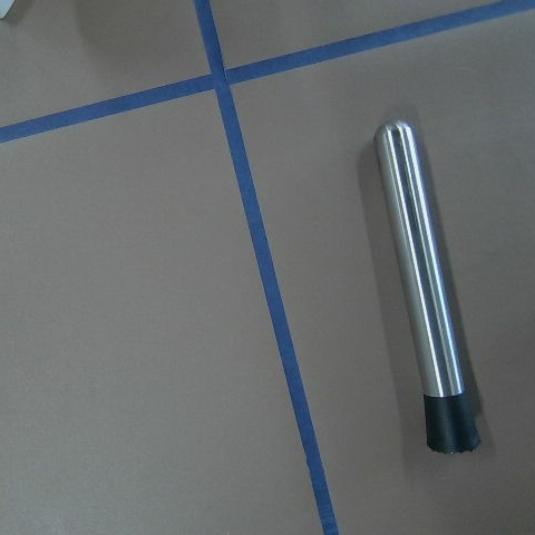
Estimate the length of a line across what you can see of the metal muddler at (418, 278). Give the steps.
Physical size ≈ 20.9 cm
Edges: (385, 125), (455, 451)
Size in the image = √((455 - 385)² + (451 - 125)²) = 333 px
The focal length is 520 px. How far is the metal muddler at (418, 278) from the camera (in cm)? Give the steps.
Depth = focal length × physical size / size in the image = 520 × 20.9 / 333 = 32.6 cm
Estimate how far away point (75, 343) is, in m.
0.345
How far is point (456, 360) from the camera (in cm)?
32.7
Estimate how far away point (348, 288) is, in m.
0.342
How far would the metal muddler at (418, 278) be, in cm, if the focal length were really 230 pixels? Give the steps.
Depth = focal length × physical size / size in the image = 230 × 20.9 / 333 = 14.4 cm
